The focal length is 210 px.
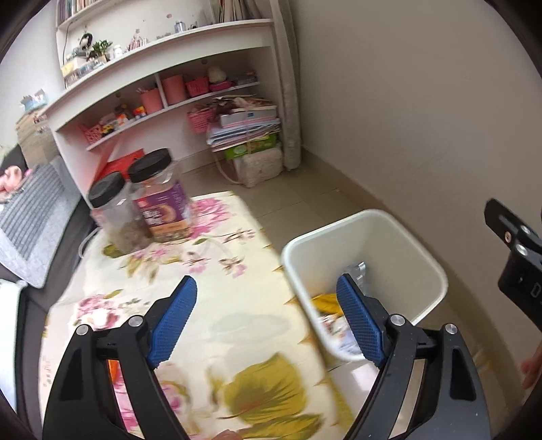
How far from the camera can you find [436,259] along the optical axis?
455 millimetres

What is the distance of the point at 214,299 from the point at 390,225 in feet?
1.10

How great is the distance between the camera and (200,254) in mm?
359

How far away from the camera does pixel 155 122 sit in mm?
970

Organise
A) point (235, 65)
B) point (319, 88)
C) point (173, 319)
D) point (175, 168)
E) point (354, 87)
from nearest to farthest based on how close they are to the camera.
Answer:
point (173, 319)
point (175, 168)
point (354, 87)
point (319, 88)
point (235, 65)

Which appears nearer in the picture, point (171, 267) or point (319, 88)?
point (171, 267)

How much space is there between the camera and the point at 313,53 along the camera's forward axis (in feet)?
2.00

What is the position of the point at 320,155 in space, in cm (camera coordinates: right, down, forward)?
(24.9, -31.8, 91.5)

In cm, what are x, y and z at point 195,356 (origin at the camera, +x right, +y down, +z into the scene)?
(-9.7, 18.0, 22.8)

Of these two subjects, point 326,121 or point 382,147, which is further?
point 326,121

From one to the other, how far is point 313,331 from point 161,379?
225 mm

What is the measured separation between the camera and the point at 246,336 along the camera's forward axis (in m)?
0.25

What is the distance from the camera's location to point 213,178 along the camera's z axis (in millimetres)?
1097

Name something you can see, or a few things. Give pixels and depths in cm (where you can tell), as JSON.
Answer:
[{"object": "wrapper", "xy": [327, 301], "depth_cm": 43.5}, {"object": "grey sofa", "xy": [30, 220]}, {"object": "white trash bin", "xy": [406, 237], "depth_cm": 31.1}, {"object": "floral tablecloth", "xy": [219, 304], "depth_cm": 28.6}]

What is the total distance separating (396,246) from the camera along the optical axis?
33.9 cm

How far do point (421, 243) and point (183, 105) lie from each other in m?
1.29

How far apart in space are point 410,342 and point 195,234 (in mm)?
399

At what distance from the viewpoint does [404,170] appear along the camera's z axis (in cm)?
49.8
